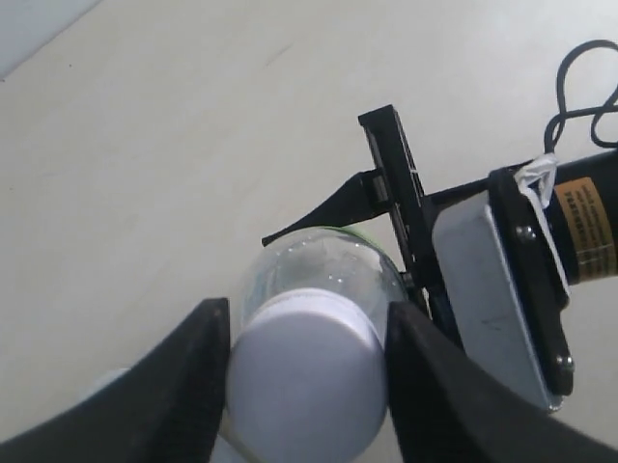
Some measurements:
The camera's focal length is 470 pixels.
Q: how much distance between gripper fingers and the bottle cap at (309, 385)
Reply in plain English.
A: roughly 3.5cm
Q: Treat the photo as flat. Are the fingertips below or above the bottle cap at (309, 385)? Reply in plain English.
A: The fingertips appear above the bottle cap at (309, 385) in the photo.
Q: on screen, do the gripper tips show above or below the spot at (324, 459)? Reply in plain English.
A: In the 2D image, the gripper tips are above the spot at (324, 459).
